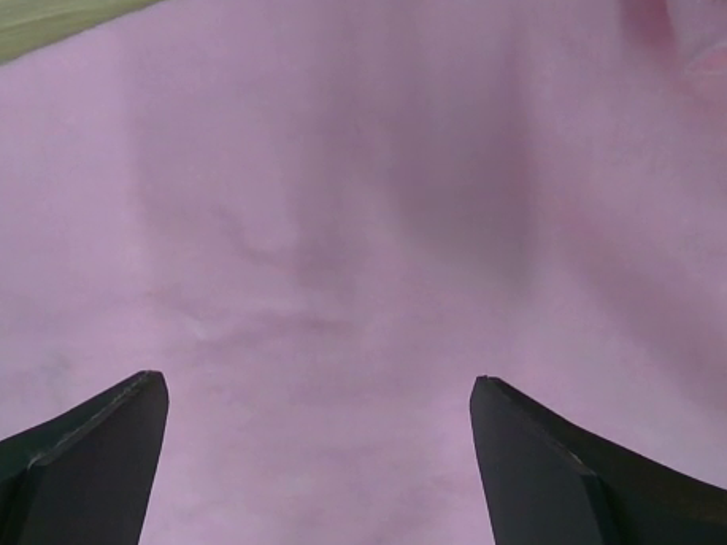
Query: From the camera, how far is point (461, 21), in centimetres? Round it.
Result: 20 centimetres
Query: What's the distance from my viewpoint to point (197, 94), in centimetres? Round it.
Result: 23 centimetres
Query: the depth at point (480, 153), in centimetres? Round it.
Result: 21 centimetres
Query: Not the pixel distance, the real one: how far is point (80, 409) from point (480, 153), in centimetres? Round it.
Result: 15 centimetres
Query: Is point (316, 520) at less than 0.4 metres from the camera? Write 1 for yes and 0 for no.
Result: 1
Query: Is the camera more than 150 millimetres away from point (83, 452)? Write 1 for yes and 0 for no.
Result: 0
